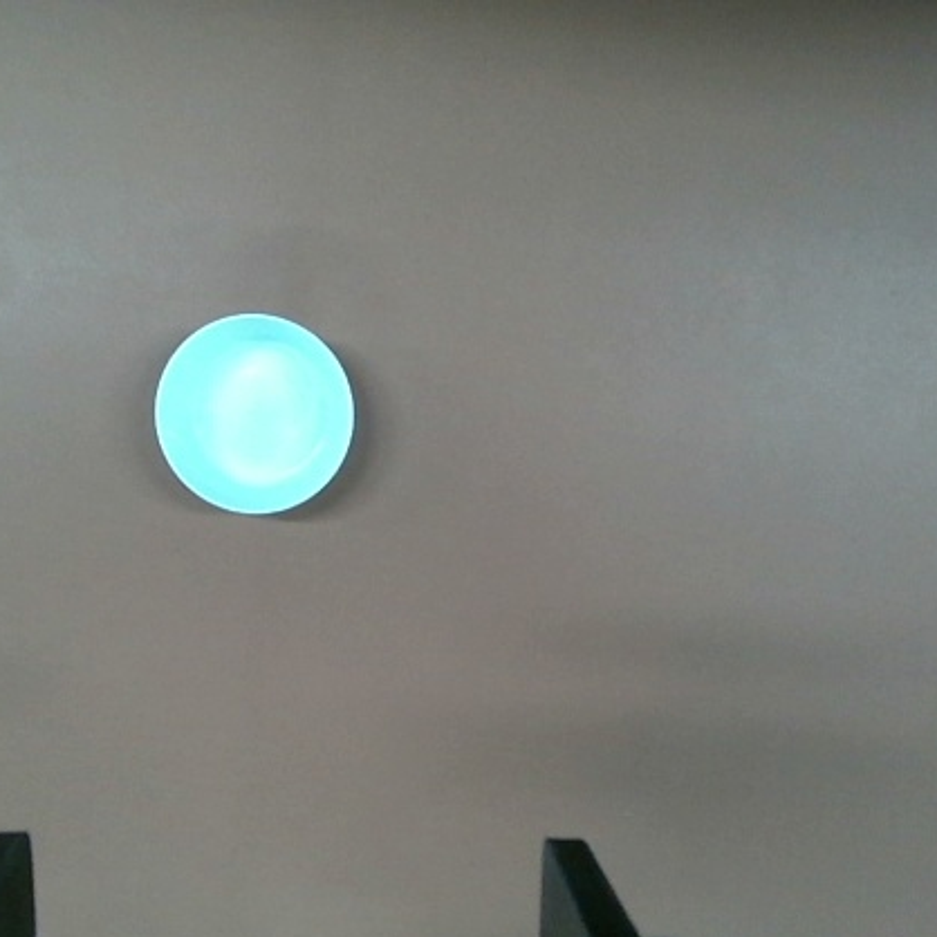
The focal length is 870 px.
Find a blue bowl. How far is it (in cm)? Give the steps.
Pixel: (254, 413)
Opposite edges: (155, 414), (355, 414)
Size in the image = 355 − 155 = 200 px
True size ≈ 12.3 cm
Distance = focal length × true size ÷ size in the image = 870 × 12.3 ÷ 200 = 53.5 cm
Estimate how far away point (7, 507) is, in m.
0.58
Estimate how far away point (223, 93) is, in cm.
53.4
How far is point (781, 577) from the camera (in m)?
0.58
